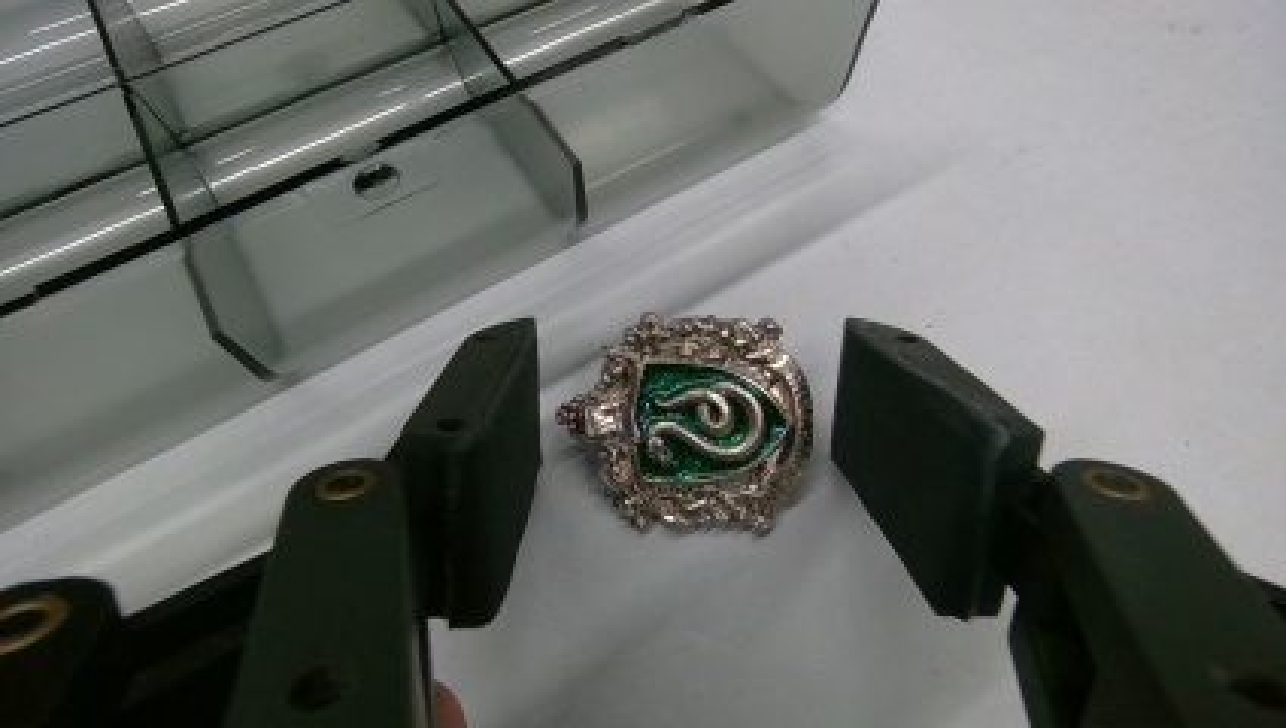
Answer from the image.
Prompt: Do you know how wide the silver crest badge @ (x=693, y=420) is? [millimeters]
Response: 40

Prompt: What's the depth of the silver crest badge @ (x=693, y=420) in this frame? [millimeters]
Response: 103

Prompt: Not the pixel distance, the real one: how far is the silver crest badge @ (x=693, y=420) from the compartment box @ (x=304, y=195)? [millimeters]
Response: 62

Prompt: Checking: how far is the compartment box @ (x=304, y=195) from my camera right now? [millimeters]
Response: 81

